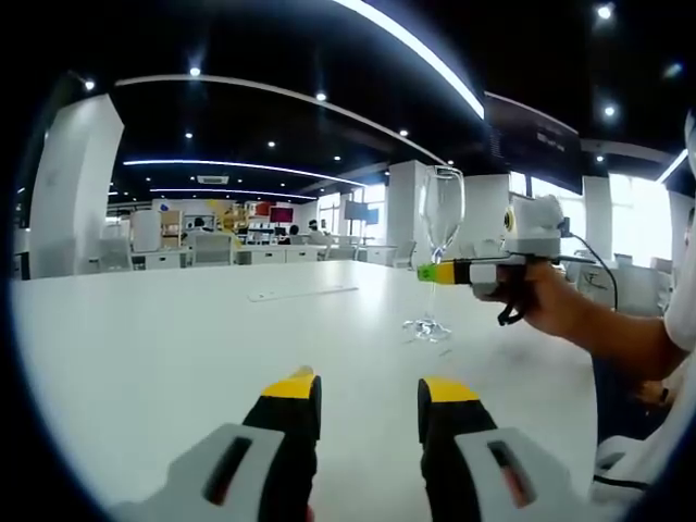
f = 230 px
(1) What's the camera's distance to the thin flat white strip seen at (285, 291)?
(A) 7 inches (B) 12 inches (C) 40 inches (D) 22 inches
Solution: D
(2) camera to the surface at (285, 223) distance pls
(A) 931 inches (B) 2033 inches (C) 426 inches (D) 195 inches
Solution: D
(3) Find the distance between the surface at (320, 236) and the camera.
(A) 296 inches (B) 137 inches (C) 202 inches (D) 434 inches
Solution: B
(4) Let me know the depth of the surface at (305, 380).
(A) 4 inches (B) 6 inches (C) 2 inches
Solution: A
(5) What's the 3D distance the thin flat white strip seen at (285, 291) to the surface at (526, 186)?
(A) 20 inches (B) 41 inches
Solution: B
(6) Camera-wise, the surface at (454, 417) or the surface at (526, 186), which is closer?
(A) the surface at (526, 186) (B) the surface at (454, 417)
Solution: B
